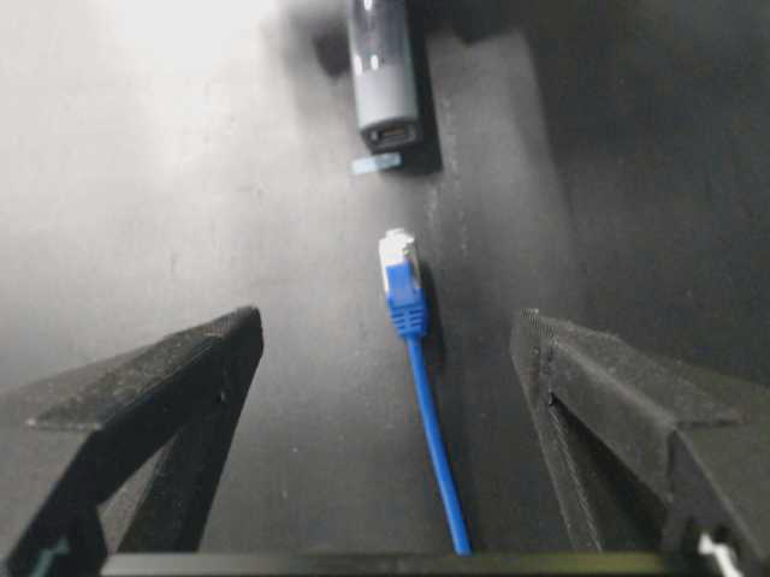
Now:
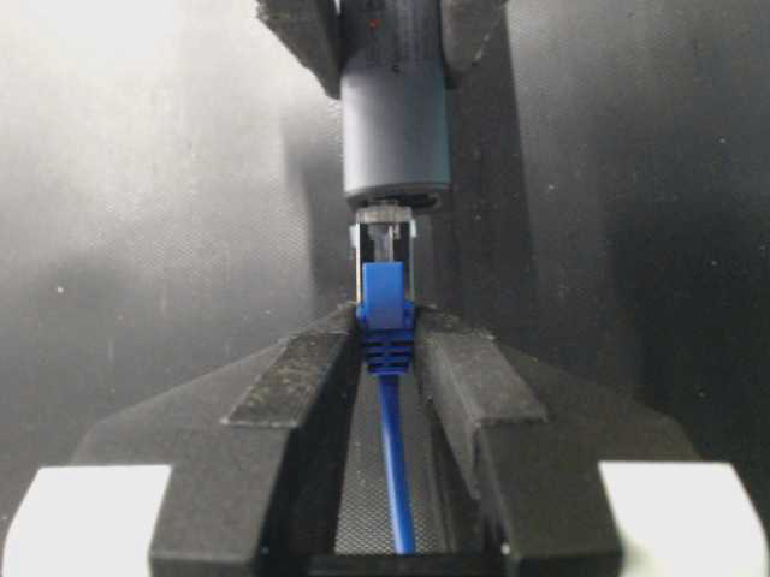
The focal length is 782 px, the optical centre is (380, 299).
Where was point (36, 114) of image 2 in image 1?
[138, 101]
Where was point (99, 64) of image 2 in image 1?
[184, 65]
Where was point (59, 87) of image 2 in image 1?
[155, 82]
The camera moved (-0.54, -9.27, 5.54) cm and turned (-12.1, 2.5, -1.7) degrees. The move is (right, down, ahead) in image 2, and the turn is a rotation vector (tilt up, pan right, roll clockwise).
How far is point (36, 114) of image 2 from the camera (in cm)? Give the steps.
In image 1: (138, 101)
Lens distortion: small
Without the rotation = (138, 101) rotated by (12.1, -2.5, 1.7) degrees = (87, -101)
Parallax in y = -101 - 114 = -215 px
Pixels from centre = -101 - 299 = -400 px
Depth = (focal length · move down - pixels from centre · move ahead) / parallax = (782 · (-9.27) - (-400) · 5.54) / (-215) = (-7249.14 - (-2216)) / (-215) = -5033.14 / (-215) = 23.4 cm
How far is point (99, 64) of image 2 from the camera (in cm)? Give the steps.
In image 1: (184, 65)
Lens distortion: small
Without the rotation = (184, 65) rotated by (12.1, -2.5, 1.7) degrees = (137, -142)
Parallax in y = -142 - 64 = -206 px
Pixels from centre = -142 - 299 = -441 px
Depth = (focal length · move down - pixels from centre · move ahead) / parallax = (782 · (-9.27) - (-441) · 5.54) / (-206) = (-7249.14 - (-2443.14)) / (-206) = -4806 / (-206) = 23.3 cm
